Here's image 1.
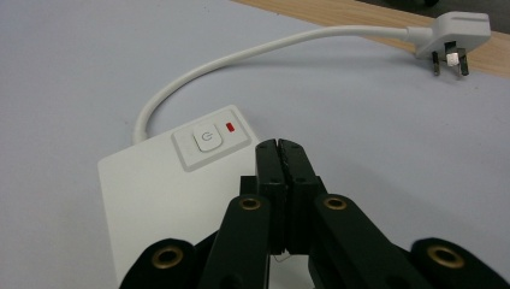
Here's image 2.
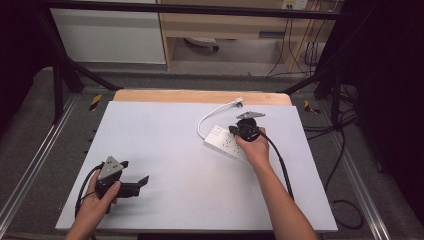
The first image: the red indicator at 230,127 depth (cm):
14.6
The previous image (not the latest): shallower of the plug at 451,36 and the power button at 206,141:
power button
